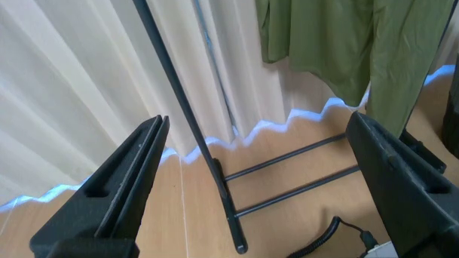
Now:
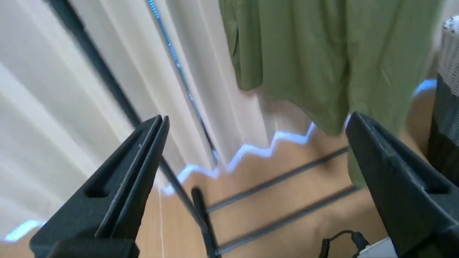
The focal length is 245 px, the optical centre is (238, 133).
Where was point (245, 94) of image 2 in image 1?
[267, 69]
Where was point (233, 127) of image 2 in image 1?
[252, 103]
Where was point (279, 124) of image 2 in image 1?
[295, 102]
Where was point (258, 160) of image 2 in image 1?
[274, 134]
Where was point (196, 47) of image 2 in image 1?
[224, 20]
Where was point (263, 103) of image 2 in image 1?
[283, 80]
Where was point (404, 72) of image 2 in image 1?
[425, 35]
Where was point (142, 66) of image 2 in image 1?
[173, 38]
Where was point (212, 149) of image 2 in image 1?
[232, 124]
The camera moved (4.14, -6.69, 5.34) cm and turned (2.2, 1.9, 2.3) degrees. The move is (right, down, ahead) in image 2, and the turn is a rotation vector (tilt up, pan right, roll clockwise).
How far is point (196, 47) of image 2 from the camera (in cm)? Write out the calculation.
Same point in image 1: (224, 20)
Lens distortion: small
Corrected for the turn = (224, 20) rotated by (-2.2, -1.9, -2.3) degrees = (212, 32)
Shift in x = 212 − 196 = 16 px
Pixels from centre = 212 − 238 = -26 px
Depth = (focal length × move right − pixels from centre × move ahead) ÷ shift = (245 × 4.14 − (-26) × 5.34) ÷ 16 = (1014.3 − (-138.84)) ÷ 16 = 1153.14 ÷ 16 = 72.1 cm
